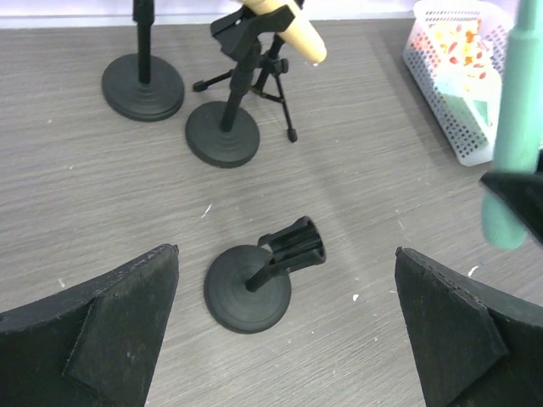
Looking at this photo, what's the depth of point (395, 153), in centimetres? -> about 64.5 cm
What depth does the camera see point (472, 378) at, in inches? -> about 3.2 in
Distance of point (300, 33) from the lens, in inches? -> about 15.5 in
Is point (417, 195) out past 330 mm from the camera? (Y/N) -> Y
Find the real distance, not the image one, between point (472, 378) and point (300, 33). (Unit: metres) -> about 0.385 m
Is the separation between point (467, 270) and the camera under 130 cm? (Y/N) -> Y
